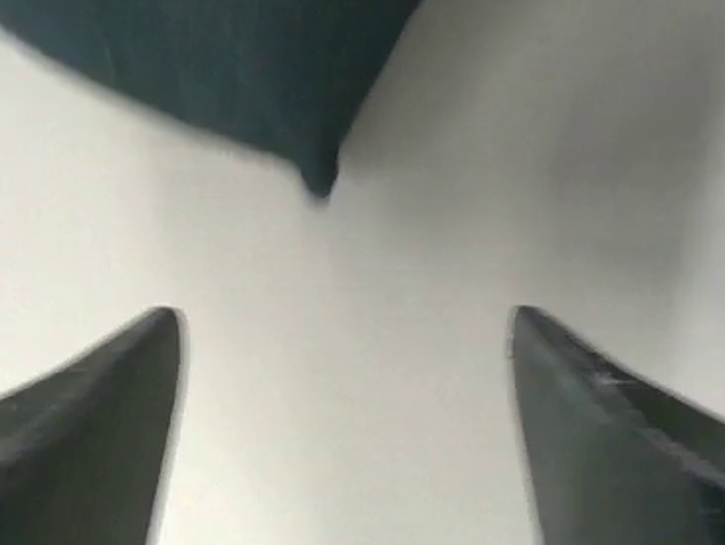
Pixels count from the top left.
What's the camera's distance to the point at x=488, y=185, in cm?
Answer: About 16.6 centimetres
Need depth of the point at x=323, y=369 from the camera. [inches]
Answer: About 8.1 inches
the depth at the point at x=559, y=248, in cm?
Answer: About 16.7 centimetres
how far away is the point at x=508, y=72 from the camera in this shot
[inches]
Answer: About 6.0 inches
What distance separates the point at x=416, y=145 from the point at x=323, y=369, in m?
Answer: About 0.069 metres
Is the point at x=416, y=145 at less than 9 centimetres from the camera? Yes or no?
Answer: No
